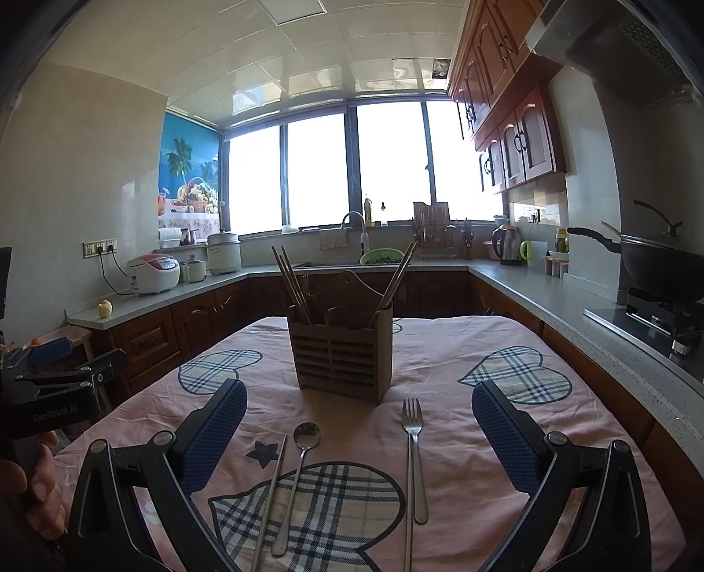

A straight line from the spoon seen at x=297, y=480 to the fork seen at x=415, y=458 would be 0.131 m long.
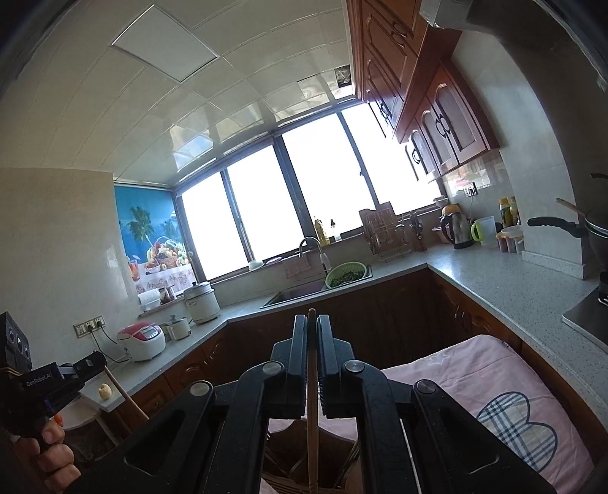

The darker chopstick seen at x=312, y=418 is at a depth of 0.100 m.
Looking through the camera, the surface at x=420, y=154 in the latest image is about 1.434 m away.
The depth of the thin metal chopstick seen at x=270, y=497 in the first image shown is 0.209 m.
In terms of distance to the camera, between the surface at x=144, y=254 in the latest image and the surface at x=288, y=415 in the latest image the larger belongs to the surface at x=144, y=254 in the latest image.
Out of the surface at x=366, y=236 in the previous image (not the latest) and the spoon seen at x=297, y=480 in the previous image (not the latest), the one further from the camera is the surface at x=366, y=236 in the previous image (not the latest).
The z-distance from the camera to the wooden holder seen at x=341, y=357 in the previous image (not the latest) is 0.388 m.
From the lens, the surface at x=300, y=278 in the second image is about 2.032 m away.
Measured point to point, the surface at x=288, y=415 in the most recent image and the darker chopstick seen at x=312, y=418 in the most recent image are 0.045 m apart.
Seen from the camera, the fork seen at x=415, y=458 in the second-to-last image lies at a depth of 0.261 m.
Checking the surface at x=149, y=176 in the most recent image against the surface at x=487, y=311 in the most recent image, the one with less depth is the surface at x=487, y=311 in the most recent image.
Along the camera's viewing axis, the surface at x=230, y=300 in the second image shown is 2.290 m out.
